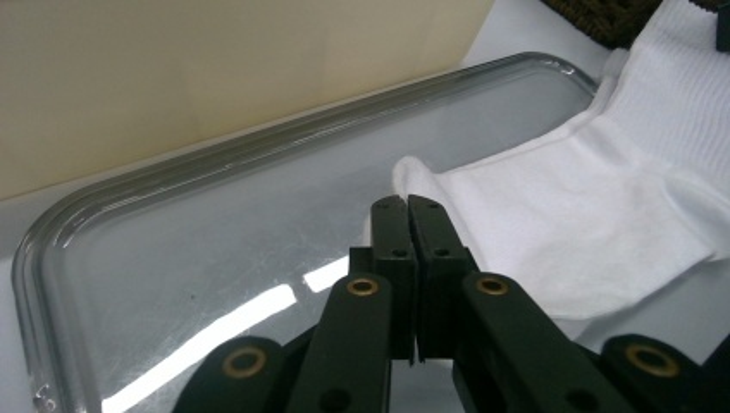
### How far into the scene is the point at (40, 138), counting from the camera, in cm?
12.1 cm.

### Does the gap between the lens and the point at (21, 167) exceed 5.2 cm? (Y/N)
Y.

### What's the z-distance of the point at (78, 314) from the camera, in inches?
4.8 in.

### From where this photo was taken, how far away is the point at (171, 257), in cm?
13.7 cm.

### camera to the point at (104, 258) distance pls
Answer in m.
0.133 m.

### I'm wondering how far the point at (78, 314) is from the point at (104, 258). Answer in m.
0.020 m.

